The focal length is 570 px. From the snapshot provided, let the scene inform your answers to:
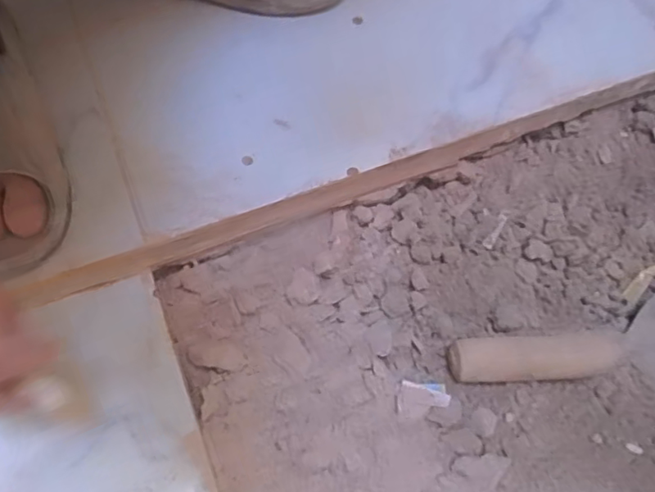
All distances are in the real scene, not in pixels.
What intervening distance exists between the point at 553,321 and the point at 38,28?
1.779 ft

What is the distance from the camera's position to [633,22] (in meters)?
0.57

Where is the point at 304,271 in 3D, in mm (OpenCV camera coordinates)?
(-23, 23, 511)

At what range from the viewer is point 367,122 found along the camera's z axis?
1.647 feet

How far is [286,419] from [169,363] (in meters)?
0.10

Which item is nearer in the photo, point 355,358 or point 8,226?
point 8,226

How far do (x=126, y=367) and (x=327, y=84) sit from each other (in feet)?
0.99

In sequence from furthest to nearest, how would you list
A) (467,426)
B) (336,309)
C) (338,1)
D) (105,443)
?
(338,1), (336,309), (467,426), (105,443)

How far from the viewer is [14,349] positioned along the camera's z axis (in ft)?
1.02

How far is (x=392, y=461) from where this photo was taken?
1.456 feet

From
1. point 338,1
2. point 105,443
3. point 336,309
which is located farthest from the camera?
point 338,1

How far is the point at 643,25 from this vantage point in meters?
0.57

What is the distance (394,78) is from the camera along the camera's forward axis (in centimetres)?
53.8

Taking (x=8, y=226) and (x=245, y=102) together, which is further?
(x=245, y=102)

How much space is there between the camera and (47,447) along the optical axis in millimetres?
397

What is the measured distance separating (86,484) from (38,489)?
0.04m

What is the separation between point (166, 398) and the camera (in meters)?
0.42

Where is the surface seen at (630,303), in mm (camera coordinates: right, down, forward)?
(249, 50, 531)

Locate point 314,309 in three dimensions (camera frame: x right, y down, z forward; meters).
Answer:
(-0.014, 0.056, 0.505)

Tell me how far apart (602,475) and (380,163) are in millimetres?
289

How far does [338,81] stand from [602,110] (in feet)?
0.83

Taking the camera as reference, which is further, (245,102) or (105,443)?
(245,102)

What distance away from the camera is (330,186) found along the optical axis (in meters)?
0.49
